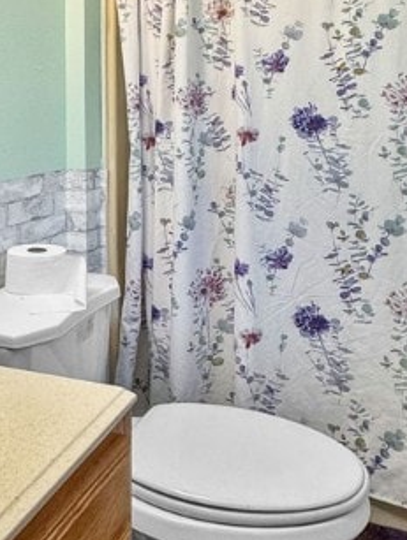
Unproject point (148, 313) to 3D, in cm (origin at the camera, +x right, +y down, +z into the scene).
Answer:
(-16, 13, 224)

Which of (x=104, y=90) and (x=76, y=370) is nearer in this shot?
(x=76, y=370)

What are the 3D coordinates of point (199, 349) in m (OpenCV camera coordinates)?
(-0.01, 0.23, 2.19)

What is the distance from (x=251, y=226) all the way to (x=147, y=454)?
2.69ft

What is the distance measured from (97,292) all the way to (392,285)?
83 centimetres

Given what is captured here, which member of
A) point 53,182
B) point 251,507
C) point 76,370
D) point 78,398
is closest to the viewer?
point 78,398

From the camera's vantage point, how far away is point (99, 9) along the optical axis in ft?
6.89

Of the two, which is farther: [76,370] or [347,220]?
[347,220]

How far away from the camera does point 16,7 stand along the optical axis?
5.75ft

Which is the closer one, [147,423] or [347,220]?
[147,423]

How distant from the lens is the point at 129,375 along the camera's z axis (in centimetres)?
223

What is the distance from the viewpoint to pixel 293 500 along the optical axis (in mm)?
1364

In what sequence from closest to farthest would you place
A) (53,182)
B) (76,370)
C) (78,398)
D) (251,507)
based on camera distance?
(78,398) < (251,507) < (76,370) < (53,182)

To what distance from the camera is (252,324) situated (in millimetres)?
2136

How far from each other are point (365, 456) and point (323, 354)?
32 centimetres

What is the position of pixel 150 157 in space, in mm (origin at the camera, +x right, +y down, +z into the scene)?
(-153, -305, 2180)

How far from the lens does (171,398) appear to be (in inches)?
86.2

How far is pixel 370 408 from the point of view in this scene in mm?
2101

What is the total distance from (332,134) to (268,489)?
40.5 inches

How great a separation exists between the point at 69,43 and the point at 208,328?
0.84m

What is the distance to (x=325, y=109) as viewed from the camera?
2066 mm

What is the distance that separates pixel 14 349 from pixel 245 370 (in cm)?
89

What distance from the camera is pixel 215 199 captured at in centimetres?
218
